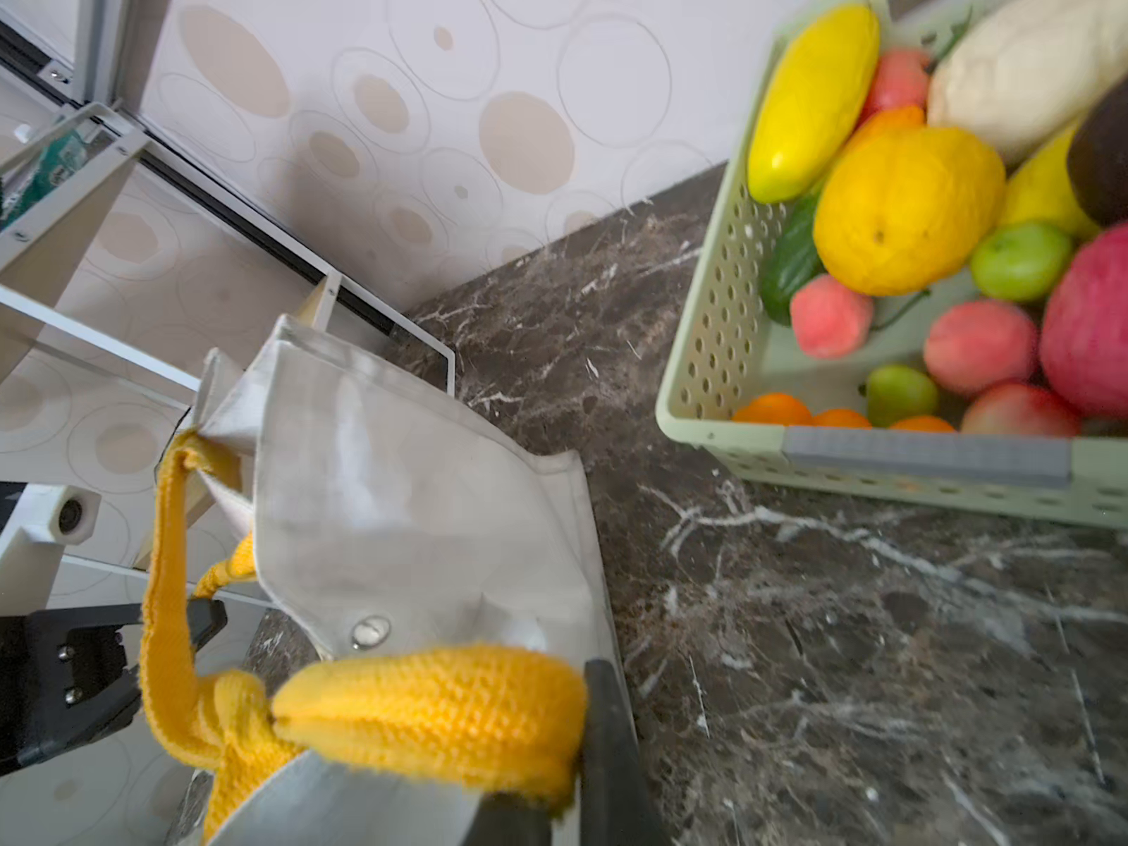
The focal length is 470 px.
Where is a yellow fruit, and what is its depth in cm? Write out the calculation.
Position in the image: (909, 206)
Endpoints: (843, 159), (968, 255)
Span in the image = √((968 - 843)² + (255 - 159)²) = 158 px
Actual span ≈ 6.7 cm
Distance = focal length × actual span / span in the image = 470 × 6.7 / 158 = 19.9 cm
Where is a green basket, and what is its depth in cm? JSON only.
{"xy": [1121, 483], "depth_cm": 13.0}
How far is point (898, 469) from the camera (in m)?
0.166
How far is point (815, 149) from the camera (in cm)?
26.1
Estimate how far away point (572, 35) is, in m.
0.399
